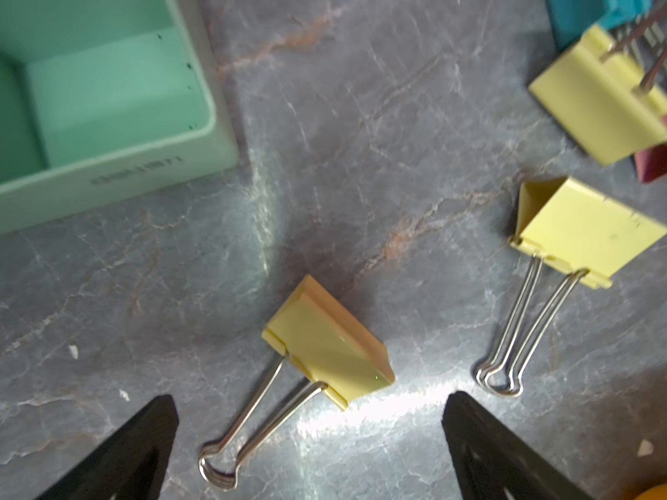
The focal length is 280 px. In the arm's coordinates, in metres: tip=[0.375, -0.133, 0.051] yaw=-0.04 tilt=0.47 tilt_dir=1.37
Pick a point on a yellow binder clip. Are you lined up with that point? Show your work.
Yellow binder clip: at (314, 334)
Going straight down, the gripper lands at: (305, 367)
Offset right in the image: about 0.003 m
Offset up in the image: about 0.017 m
Image right, in the arm's axes = (cos(yaw), sin(yaw)) = (cos(-0.04), sin(-0.04)) = (0.999, -0.040)
Image up, in the arm's axes = (-sin(yaw), cos(yaw)) = (0.040, 0.999)
Move = offset right * image right + offset up * image up = 0.003 * (0.999, -0.040) + 0.017 * (0.040, 0.999) = (0.004, 0.017) m
Goal = tip + move = (0.375, -0.133) + (0.004, 0.017) = (0.379, -0.116) m
Distance to move = sqrt(0.004^2 + 0.017^2) = 0.017 m
Lined up (within 0.02 m)? 0.017 < 0.02, so yes
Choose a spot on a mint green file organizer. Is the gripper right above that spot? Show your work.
Mint green file organizer: at (70, 111)
Going straight down, the gripper lands at: (305, 367)
Offset right in the image: about -0.100 m
Offset up in the image: about 0.106 m
Image right, in the arm's axes = (cos(yaw), sin(yaw)) = (cos(-0.04), sin(-0.04)) = (0.999, -0.040)
Image up, in the arm's axes = (-sin(yaw), cos(yaw)) = (0.040, 0.999)
Move = offset right * image right + offset up * image up = -0.100 * (0.999, -0.040) + 0.106 * (0.040, 0.999) = (-0.096, 0.110) m
Goal = tip + move = (0.375, -0.133) + (-0.096, 0.110) = (0.279, -0.023) m
Distance to move = sqrt((-0.096)^2 + 0.110^2) = 0.146 m
Lined up (within 0.02 m)? 0.146 >= 0.02, so no
